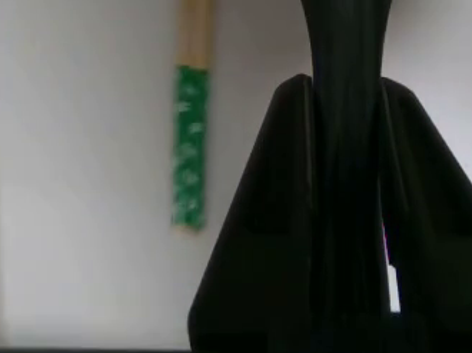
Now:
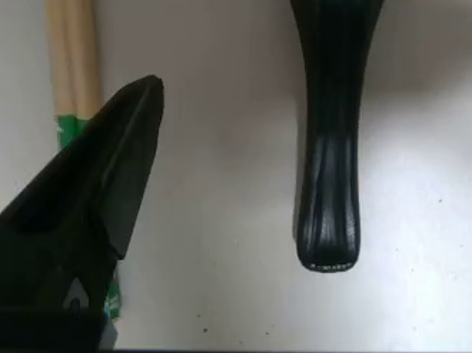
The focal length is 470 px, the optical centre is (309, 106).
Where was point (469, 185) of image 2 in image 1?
out of view
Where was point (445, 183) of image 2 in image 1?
out of view
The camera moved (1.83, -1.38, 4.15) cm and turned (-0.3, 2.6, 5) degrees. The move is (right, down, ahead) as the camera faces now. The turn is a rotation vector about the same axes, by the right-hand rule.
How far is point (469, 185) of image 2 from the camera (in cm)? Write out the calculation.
Same point in image 1: out of view, so can't triangulate
Depth by eye ≈ 18.3 cm
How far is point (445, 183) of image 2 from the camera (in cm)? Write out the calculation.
Same point in image 1: out of view, so can't triangulate
Depth by eye ≈ 18.3 cm
